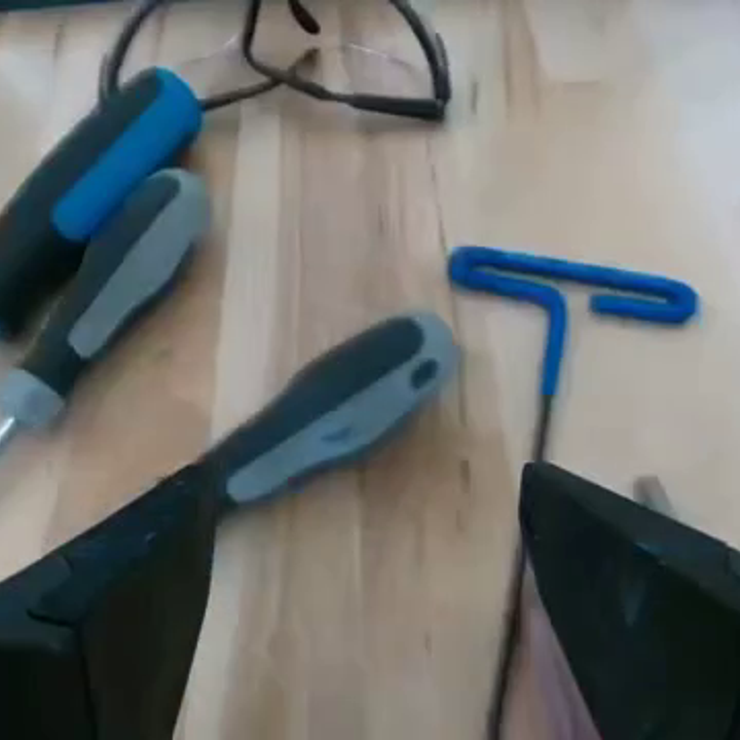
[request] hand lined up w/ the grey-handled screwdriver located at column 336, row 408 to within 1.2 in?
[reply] Yep.
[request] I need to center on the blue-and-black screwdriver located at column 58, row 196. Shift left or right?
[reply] That's left.
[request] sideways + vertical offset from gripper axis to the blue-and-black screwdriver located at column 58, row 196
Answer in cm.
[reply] Move 9.2 cm to the left and 3.4 cm up.
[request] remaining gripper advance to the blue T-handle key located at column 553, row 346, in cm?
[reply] About 10.0 cm along the axis.
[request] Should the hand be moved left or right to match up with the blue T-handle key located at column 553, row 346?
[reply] Right, I think.
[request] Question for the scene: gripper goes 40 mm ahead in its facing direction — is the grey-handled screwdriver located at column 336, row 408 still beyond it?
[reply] Yep.
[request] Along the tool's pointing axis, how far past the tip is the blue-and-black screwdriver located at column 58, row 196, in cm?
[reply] Approx. 12.7 cm.
